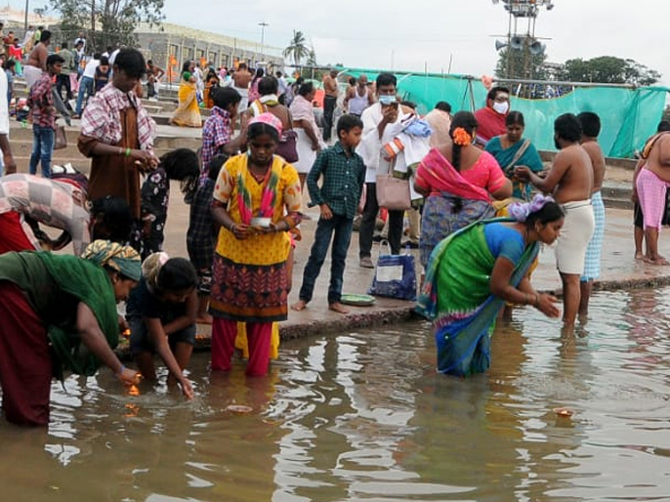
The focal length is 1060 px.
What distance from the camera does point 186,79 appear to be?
27.2m

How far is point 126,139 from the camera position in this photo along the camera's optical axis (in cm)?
711

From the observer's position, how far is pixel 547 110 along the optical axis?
23.7 metres

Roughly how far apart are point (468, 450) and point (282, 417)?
1.04 m

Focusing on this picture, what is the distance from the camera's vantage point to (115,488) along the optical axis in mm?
4582

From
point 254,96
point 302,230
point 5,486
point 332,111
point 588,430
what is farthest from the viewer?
point 332,111

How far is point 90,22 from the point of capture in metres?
47.6

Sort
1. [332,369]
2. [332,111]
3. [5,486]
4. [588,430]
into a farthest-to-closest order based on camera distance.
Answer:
[332,111] → [332,369] → [588,430] → [5,486]

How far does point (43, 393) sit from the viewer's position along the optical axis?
529 cm

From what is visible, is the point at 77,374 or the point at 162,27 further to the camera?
the point at 162,27

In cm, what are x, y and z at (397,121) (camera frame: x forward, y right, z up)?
(1041, 62, 128)

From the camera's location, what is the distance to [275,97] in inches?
370

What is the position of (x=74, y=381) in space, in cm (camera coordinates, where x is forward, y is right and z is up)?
(620, -151, -75)

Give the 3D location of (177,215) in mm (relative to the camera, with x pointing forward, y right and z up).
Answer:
(12821, -1911, 434)

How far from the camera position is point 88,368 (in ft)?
18.0

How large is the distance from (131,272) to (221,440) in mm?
986

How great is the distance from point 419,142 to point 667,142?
138 inches

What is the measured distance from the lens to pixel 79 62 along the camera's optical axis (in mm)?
31119

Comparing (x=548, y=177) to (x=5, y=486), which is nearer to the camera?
(x=5, y=486)

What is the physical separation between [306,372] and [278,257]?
2.68 feet

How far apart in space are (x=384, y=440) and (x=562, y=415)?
3.91 feet

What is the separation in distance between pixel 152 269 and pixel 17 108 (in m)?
16.8

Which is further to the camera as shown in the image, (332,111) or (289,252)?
(332,111)
